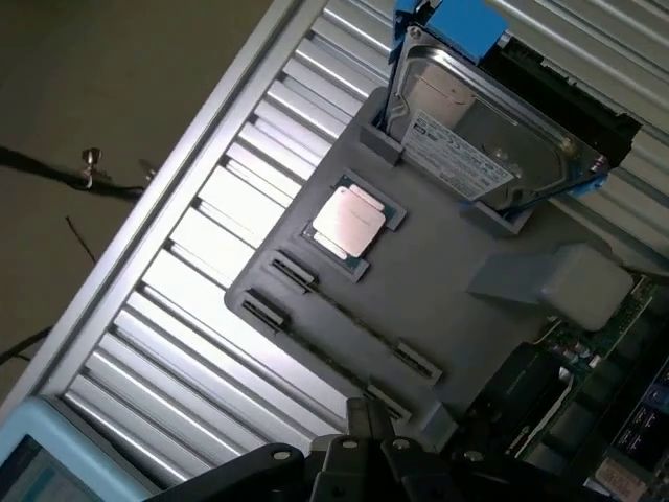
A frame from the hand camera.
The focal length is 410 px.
distance camera the ram @ (349, 317)
Measure in m. Digits only.
0.304

Is it the case that point (171, 438) is closer to the camera than point (507, 452)?
No.

the camera and the holder @ (460, 252) more than 0.14 m apart?
Yes.

Quick one: point (614, 476) nearer the lens than the blue bracket @ (467, 27)?
No.

Does the square silver processor @ (349, 220) sit beyond the 0.5 m mark from the camera?
No.

What's the extra depth of point (29, 234) beyond point (193, 265) (m)? Digits only.
0.953

